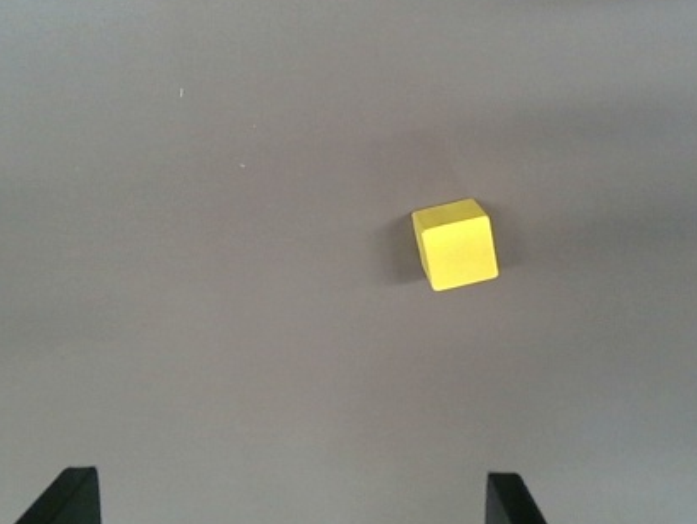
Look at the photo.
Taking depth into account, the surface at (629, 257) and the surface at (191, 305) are 35.7 centimeters apart.
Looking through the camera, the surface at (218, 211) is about 50.2 centimeters away.
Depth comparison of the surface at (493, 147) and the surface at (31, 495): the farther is the surface at (31, 495).
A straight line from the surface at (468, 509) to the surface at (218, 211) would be 36.4 centimeters long.
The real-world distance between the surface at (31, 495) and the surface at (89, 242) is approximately 25.5 centimeters.
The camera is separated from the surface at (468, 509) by 62.1 centimeters.
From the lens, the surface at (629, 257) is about 53.5 centimeters away.
